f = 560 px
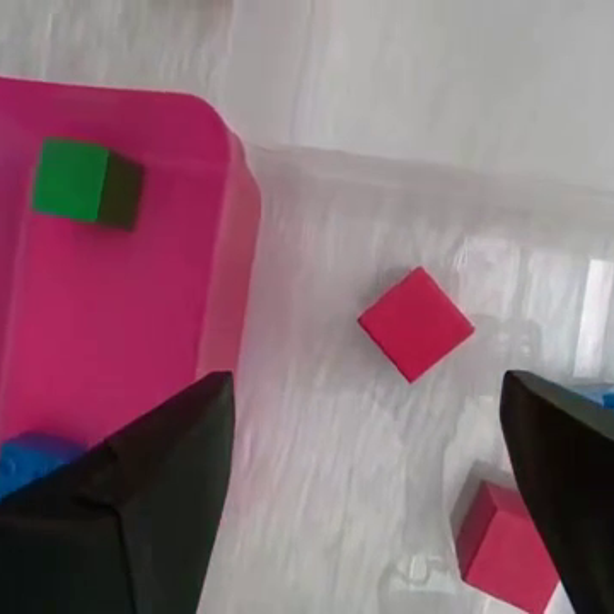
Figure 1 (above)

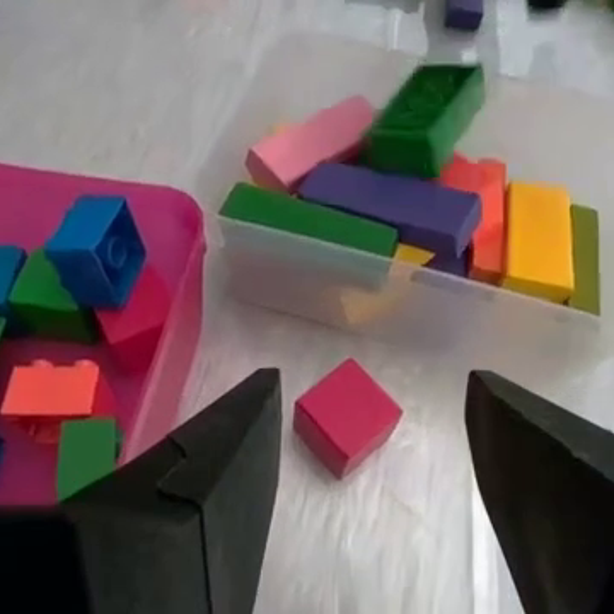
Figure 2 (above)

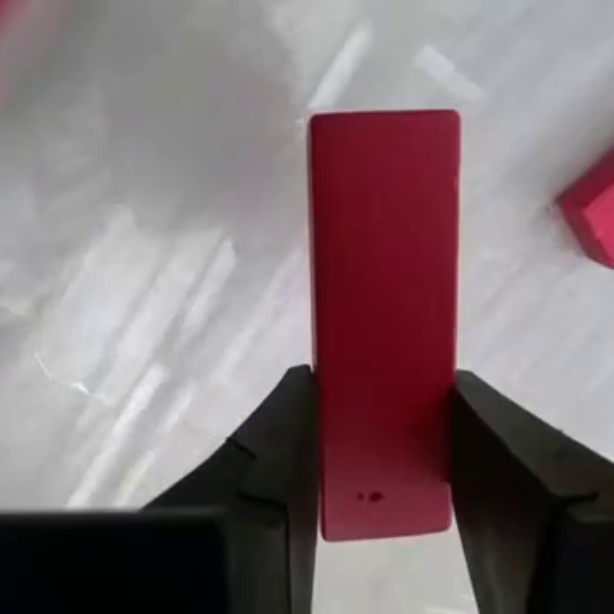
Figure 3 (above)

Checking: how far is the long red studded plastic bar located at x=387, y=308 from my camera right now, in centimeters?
The long red studded plastic bar located at x=387, y=308 sits about 9.2 cm away.
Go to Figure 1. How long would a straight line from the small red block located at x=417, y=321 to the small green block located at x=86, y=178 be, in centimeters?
They're about 13.9 cm apart.
